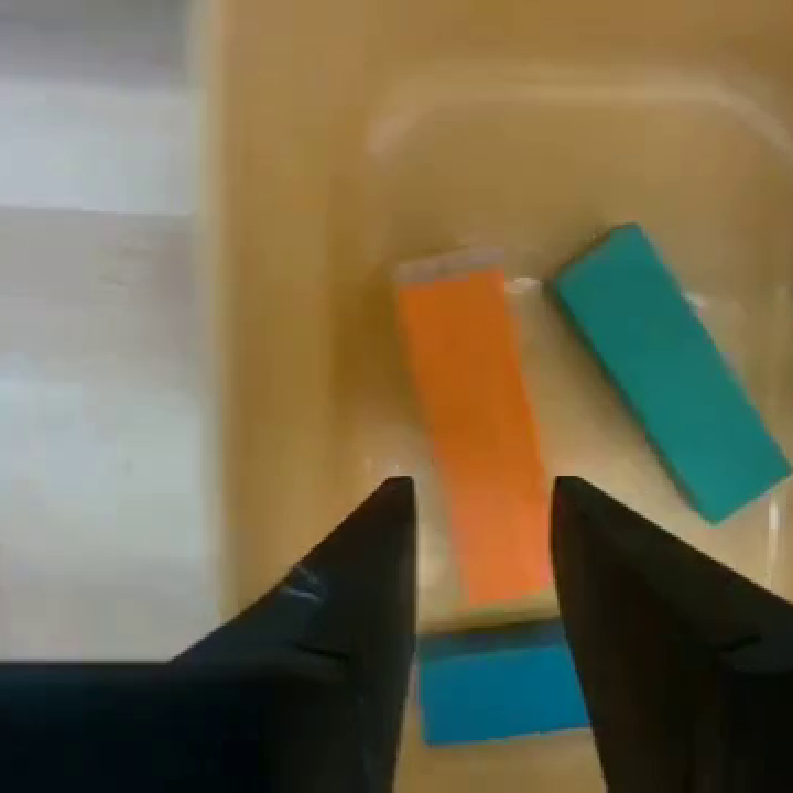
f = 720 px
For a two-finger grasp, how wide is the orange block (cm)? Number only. 2.4
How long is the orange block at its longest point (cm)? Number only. 7.5
